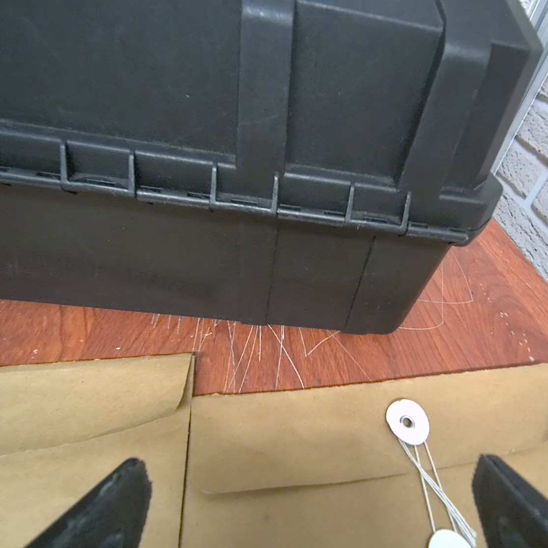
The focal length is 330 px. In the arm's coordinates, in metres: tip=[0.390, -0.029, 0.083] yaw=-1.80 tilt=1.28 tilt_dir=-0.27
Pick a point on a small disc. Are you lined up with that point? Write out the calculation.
Small disc: pixel (406, 418)
Going straight down, the gripper lands at: (292, 536)
Offset right in the picture ~ 0.064 m
Offset up in the picture ~ 0.058 m
Picture right, in the arm's axes = (cos(yaw), sin(yaw)) = (cos(-1.80), sin(-1.80)) = (-0.227, -0.974)
Picture up, in the arm's axes = (-sin(yaw), cos(yaw)) = (0.974, -0.227)
Move = offset right * picture right + offset up * picture up = 0.064 * (-0.227, -0.974) + 0.058 * (0.974, -0.227) = (0.042, -0.076) m
Goal = tip + move = (0.390, -0.029) + (0.042, -0.076) = (0.432, -0.105) m
Length of the move = sqrt(0.042**2 + (-0.076)**2) = 0.087 m
Lined up (within 0.02 m)? 0.087 >= 0.02, so no
